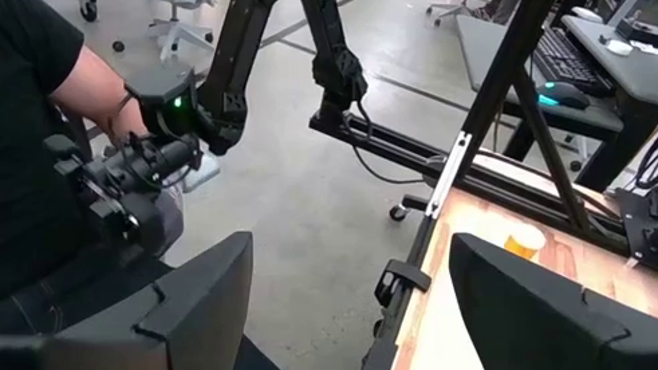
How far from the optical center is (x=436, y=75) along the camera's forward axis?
11.296 ft

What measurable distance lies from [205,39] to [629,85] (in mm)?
2762

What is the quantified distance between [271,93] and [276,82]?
0.17 meters

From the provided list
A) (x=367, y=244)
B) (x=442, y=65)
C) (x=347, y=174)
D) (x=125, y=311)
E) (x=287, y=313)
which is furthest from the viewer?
(x=442, y=65)

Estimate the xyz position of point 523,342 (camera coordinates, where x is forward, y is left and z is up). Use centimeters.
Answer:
(7.8, -3.4, -2.8)

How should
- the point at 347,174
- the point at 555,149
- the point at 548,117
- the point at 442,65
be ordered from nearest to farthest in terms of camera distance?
the point at 555,149
the point at 548,117
the point at 347,174
the point at 442,65

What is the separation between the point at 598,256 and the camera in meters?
0.74

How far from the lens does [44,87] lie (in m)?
0.57

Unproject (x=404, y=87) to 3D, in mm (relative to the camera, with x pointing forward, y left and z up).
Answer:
(3197, -545, 710)

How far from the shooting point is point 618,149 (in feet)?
3.51

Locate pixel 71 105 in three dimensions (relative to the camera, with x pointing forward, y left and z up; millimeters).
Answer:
(604, 369, 114)

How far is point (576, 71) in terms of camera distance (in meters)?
1.17

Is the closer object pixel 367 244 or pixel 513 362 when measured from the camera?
pixel 513 362

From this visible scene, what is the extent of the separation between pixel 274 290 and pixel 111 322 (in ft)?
5.34

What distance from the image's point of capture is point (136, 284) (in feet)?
2.05

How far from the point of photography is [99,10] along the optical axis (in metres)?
3.19

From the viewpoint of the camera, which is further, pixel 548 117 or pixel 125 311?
pixel 548 117

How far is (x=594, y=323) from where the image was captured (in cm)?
6.4

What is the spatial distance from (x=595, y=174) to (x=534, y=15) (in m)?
0.68

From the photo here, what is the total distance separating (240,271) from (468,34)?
146.8cm

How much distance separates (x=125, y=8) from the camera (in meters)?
3.29

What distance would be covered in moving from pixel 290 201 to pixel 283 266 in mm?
396

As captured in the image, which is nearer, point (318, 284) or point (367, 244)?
point (318, 284)
